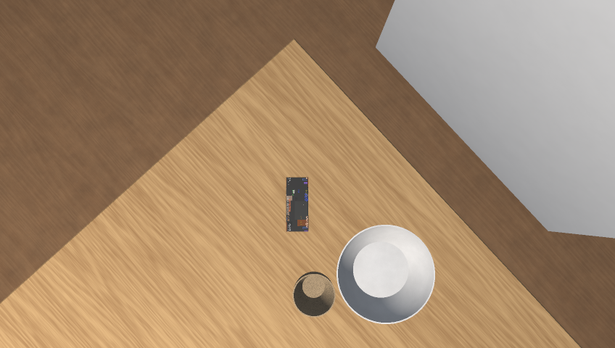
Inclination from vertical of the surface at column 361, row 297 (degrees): 30 deg
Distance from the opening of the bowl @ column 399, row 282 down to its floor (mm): 57 millimeters
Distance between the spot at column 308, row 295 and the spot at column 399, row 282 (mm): 147 millimeters
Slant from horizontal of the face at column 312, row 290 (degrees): 0 deg
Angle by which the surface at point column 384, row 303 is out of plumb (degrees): 30 deg
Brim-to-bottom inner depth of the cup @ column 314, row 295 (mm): 87 millimeters
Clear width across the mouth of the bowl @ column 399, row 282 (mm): 144 millimeters
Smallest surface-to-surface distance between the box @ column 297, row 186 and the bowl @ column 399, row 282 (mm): 58 millimeters
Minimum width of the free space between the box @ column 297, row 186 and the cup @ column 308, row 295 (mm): 61 millimeters
